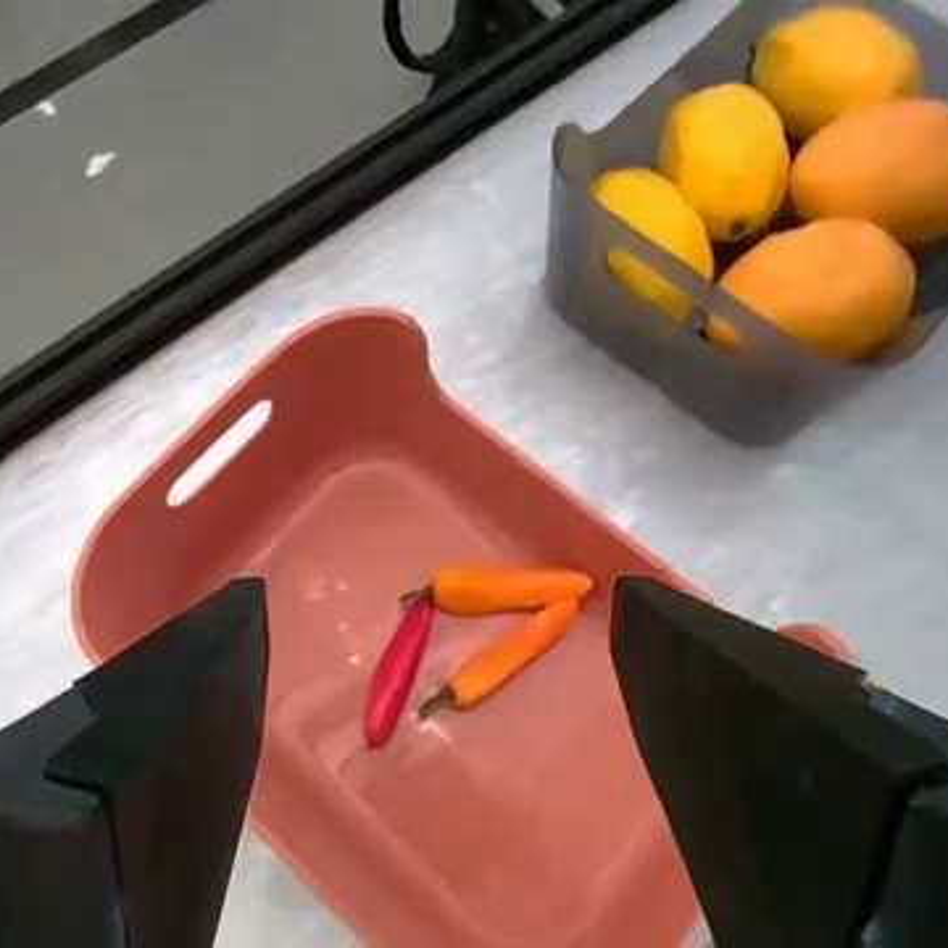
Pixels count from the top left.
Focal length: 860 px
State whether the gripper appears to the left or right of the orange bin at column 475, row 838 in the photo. left
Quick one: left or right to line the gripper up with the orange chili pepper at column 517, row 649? right
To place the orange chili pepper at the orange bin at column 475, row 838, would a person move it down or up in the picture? down
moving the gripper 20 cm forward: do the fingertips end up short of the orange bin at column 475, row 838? No
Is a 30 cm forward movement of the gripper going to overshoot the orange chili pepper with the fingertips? Yes
